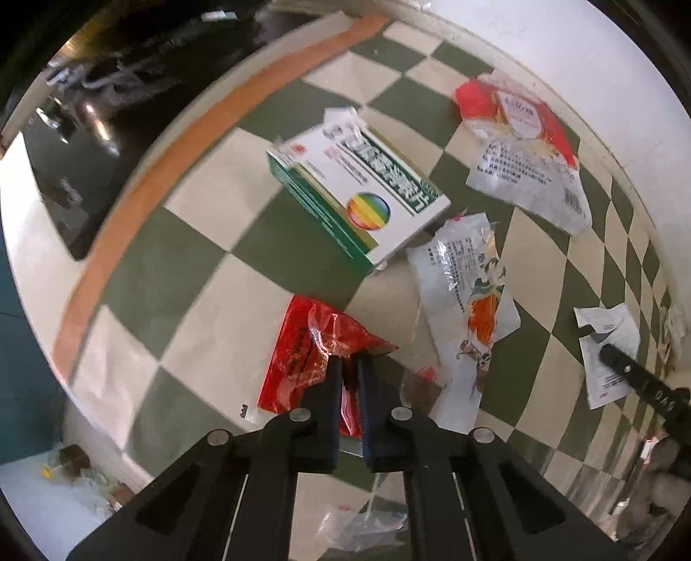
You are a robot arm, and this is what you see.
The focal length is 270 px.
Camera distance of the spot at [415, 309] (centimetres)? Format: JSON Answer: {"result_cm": 13.4}
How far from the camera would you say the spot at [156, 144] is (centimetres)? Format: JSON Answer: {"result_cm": 14.0}
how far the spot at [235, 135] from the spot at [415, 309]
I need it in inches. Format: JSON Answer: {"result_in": 6.4}
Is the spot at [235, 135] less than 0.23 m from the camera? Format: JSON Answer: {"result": true}
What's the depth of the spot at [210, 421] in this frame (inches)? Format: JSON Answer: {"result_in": 4.6}
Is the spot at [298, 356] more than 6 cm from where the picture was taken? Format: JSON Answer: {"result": true}
